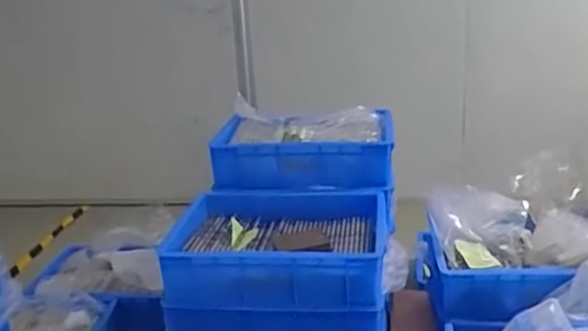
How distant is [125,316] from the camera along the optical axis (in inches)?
63.96

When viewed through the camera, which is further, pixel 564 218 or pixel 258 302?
pixel 564 218

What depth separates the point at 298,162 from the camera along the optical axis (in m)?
1.359

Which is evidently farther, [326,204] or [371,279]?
[326,204]

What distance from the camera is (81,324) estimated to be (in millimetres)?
1501

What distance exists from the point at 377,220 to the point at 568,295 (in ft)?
1.178

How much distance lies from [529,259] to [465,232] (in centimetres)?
13.5

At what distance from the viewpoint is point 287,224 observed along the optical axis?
126.5 cm

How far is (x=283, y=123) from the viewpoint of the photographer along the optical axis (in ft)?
5.132

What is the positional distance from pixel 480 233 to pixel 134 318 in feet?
3.017

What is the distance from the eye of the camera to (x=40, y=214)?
274.2 cm

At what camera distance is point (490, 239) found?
1214 millimetres

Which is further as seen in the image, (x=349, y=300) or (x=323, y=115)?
(x=323, y=115)

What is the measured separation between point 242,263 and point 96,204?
1.708m

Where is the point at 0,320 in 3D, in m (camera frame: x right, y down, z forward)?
(-0.547, 0.288, 1.162)

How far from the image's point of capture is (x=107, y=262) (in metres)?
1.789

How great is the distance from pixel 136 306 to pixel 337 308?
2.463 feet

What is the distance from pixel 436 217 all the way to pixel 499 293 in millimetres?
225

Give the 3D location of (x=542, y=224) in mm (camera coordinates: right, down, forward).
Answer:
(496, 118, 1226)

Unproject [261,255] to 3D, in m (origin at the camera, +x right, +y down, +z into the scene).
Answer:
(-0.059, 0.162, 1.117)

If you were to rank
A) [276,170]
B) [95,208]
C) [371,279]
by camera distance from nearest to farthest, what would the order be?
[371,279] → [276,170] → [95,208]

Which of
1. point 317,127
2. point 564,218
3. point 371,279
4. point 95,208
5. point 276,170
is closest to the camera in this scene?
point 371,279

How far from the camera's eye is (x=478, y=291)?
3.872 feet
